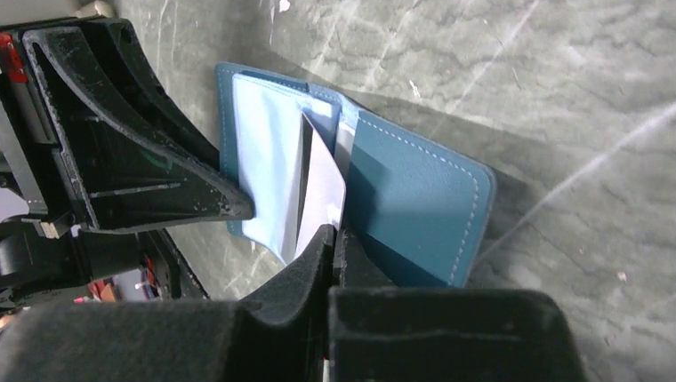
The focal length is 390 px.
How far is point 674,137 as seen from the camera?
79 millimetres

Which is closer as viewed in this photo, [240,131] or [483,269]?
[483,269]

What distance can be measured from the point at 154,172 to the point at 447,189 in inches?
6.14

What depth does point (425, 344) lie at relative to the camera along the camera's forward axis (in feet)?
0.101

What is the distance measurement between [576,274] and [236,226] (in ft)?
0.606

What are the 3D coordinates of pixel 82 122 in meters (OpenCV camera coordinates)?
(-0.123, -0.033, 0.190)

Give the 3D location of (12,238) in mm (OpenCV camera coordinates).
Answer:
(-307, 45, 374)

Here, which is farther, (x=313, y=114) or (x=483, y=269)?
(x=313, y=114)

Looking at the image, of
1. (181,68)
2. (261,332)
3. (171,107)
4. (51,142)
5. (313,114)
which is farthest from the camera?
(181,68)

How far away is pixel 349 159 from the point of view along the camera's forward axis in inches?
6.04

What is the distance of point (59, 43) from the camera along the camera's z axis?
0.170 m

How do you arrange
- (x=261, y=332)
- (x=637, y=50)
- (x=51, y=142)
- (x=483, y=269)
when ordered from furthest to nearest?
(x=51, y=142) > (x=483, y=269) > (x=637, y=50) > (x=261, y=332)

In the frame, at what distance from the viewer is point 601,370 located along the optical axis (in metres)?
0.100

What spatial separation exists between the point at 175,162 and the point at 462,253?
0.148 m

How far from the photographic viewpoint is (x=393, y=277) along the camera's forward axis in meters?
0.145

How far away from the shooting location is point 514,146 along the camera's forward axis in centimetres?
10.7

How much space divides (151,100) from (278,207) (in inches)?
3.51

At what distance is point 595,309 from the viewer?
3.88 inches

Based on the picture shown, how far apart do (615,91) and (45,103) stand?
8.58 inches

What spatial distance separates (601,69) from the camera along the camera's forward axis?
8.7 centimetres

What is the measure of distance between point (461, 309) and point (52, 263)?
0.455 metres

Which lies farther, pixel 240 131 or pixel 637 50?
pixel 240 131

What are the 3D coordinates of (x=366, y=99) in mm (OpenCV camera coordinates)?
(11, -36, 148)
